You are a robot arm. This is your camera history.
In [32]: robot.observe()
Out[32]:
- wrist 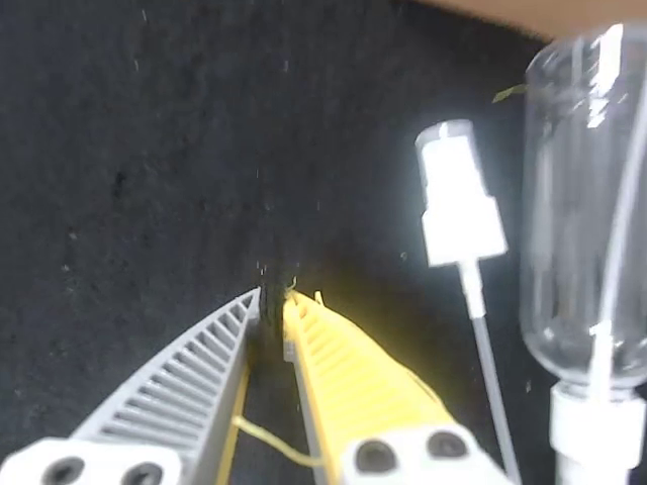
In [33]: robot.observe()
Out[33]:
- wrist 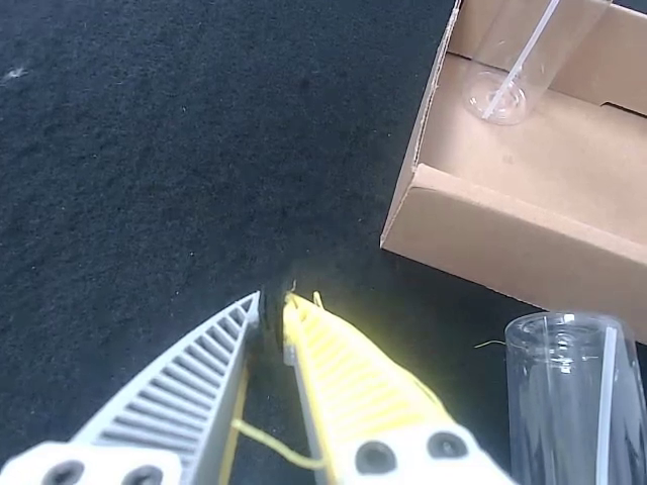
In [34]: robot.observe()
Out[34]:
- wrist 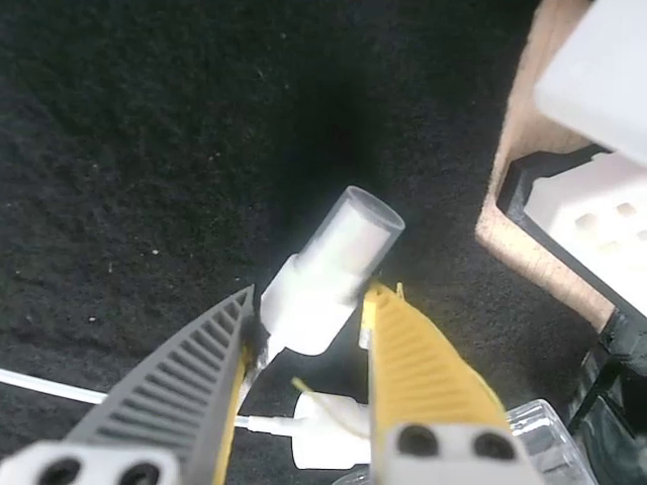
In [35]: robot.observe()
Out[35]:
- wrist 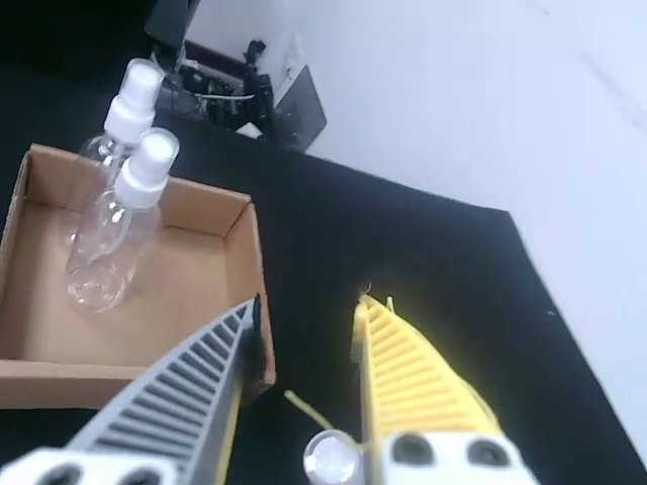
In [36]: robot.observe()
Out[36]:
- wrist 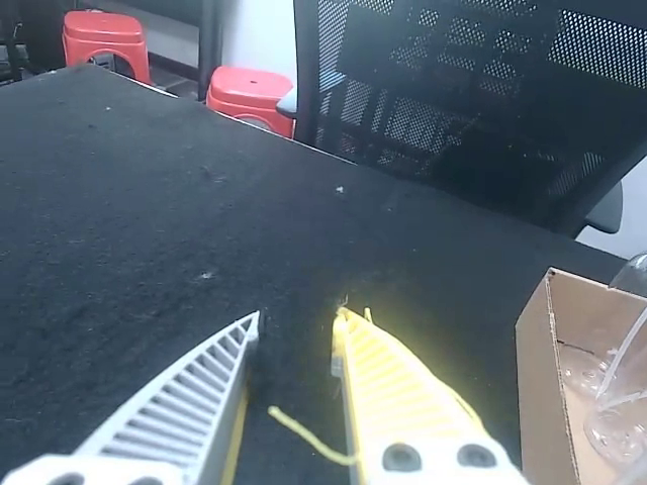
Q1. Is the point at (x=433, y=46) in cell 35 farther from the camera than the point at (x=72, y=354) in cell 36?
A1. Yes.

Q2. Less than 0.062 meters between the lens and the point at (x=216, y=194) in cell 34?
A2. No.

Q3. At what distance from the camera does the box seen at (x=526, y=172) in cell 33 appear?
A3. 0.239 meters.

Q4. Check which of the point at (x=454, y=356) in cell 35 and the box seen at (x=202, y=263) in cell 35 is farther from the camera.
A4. The point at (x=454, y=356) in cell 35.

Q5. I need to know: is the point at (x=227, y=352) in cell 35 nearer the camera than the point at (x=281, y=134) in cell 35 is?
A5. Yes.

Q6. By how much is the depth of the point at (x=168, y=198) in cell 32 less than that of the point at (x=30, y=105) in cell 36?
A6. 0.296 meters.

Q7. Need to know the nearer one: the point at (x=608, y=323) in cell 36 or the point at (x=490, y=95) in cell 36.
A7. The point at (x=608, y=323) in cell 36.

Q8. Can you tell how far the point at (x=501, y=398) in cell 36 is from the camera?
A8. 0.272 meters.

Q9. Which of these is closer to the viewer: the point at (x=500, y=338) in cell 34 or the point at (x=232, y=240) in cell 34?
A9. The point at (x=232, y=240) in cell 34.

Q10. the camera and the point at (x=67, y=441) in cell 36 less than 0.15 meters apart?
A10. No.

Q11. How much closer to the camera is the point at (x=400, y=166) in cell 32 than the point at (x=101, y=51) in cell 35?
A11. 0.438 meters.

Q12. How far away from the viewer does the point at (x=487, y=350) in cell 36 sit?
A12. 0.301 meters.

